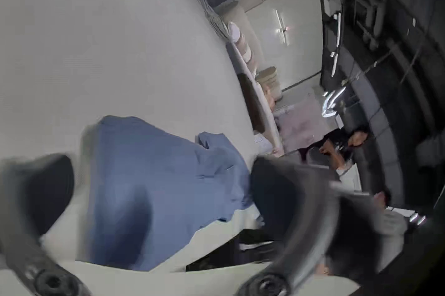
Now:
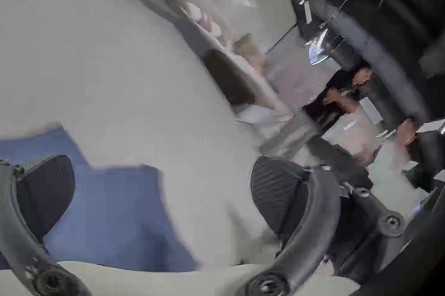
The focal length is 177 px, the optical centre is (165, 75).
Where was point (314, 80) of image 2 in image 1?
[317, 130]
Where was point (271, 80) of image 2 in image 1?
[277, 116]
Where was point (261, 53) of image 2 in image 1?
[279, 89]
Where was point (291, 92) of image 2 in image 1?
[292, 133]
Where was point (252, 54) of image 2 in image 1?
[270, 87]
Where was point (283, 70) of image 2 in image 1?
[293, 111]
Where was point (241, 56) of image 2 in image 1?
[260, 86]
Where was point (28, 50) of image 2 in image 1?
[174, 52]
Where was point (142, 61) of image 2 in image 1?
[217, 77]
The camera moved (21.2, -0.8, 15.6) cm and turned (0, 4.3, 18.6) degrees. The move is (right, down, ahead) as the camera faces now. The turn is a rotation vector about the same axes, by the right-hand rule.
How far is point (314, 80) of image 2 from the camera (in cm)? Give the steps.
Same point in image 1: (317, 130)
Lens distortion: too large to triangulate
Estimated depth ≈ 479.3 cm
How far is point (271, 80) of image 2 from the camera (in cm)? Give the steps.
Same point in image 1: (277, 116)
Lens distortion: too large to triangulate
Estimated depth ≈ 644.3 cm
